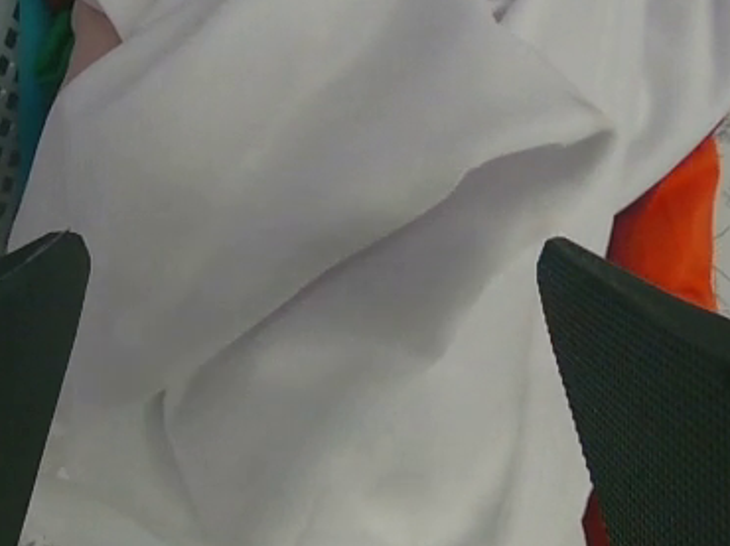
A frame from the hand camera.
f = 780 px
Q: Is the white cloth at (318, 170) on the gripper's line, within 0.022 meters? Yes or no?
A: Yes
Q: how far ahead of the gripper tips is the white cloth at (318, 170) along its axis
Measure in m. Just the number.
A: 0.028
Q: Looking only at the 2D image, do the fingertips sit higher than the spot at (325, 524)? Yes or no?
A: Yes
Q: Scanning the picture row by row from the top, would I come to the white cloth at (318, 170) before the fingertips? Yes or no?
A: Yes
